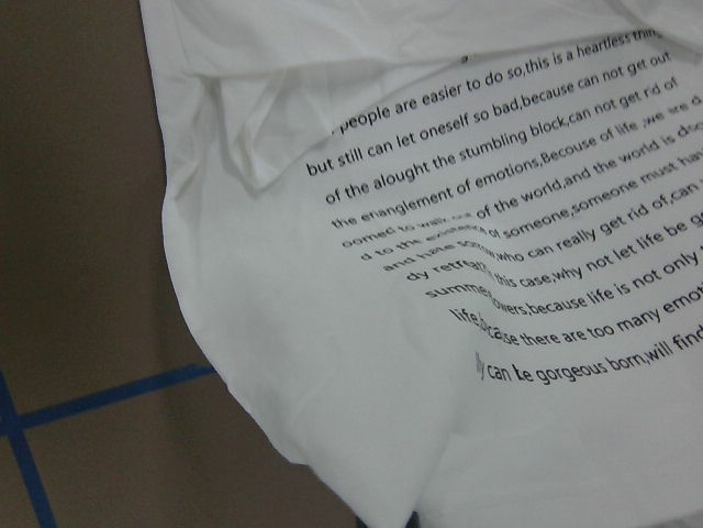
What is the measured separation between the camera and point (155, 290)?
0.337 meters

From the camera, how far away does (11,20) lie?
29.7 cm

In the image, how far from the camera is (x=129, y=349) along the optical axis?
33.9cm

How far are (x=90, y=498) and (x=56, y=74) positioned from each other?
0.276m

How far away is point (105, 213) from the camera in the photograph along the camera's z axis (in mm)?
325

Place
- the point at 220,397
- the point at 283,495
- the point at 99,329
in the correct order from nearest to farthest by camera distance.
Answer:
the point at 99,329 → the point at 220,397 → the point at 283,495

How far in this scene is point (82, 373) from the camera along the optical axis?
1.095ft

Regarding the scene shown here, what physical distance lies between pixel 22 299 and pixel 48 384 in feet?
0.187

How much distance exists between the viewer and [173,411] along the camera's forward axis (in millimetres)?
350

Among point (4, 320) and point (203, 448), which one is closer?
point (4, 320)

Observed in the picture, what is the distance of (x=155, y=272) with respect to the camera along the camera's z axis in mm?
335

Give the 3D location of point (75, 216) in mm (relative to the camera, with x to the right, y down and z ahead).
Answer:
(-174, -32, 322)

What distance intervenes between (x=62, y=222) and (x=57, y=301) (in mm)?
51

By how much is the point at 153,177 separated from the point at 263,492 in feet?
0.778

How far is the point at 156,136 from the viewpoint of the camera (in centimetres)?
32.2

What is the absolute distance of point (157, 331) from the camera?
342mm

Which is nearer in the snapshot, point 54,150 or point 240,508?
point 54,150

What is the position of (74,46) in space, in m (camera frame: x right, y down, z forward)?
(-0.168, -0.133, 0.307)

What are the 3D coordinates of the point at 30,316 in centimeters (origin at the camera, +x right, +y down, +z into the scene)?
(-20.4, 3.1, 32.3)

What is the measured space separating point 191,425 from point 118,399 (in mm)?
52

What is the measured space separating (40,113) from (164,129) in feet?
0.239

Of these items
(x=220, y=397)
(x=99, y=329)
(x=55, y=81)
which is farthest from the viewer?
(x=220, y=397)

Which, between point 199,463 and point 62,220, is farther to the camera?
point 199,463
